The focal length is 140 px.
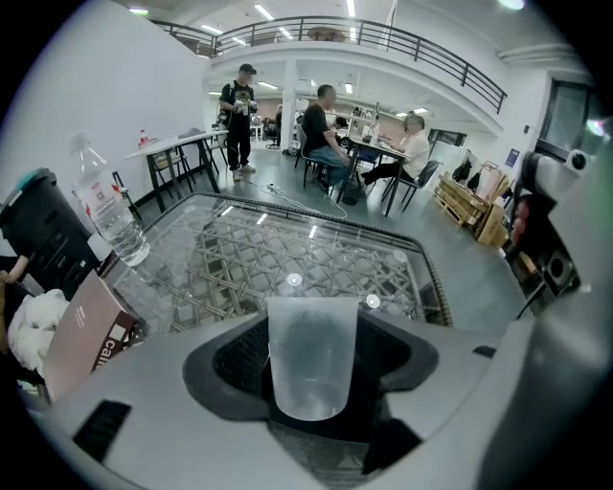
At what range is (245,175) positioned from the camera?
211.2cm

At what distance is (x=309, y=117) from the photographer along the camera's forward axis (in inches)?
49.23

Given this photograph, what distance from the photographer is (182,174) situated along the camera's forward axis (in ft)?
5.964

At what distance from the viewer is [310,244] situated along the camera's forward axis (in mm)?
262

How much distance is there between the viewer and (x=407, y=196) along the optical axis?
90.45 inches

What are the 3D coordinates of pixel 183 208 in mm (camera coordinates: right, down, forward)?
(-313, -92, 290)

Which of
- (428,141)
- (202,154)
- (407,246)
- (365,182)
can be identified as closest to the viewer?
(407,246)

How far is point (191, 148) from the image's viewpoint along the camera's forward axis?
1.724m

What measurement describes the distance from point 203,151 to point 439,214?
138.02 inches

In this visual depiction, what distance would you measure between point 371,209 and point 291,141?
281.2cm

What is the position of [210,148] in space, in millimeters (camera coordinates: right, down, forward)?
(-1542, -1508, 1765)

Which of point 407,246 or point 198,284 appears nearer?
point 198,284

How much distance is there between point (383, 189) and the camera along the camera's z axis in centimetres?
235.8

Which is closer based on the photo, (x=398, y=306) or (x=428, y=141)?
(x=398, y=306)

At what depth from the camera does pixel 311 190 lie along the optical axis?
1.905 meters

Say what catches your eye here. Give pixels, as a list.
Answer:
- railed mezzanine [383,37]

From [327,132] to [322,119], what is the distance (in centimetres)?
15.6

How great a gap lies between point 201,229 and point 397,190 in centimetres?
310.6
